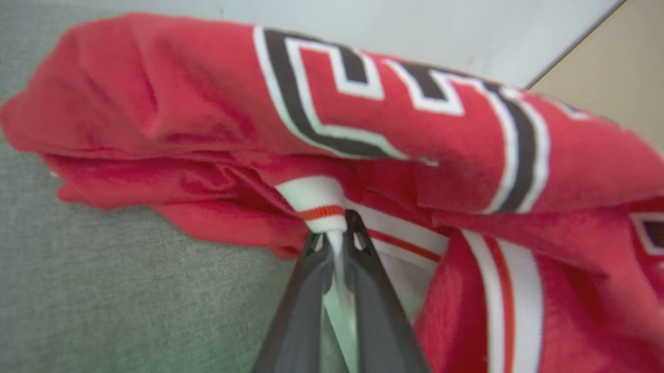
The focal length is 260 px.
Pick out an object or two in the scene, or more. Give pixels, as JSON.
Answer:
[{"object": "garment", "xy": [207, 104]}]

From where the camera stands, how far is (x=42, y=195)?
100 millimetres

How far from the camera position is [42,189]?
0.101 metres

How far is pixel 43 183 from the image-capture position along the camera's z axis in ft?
0.328
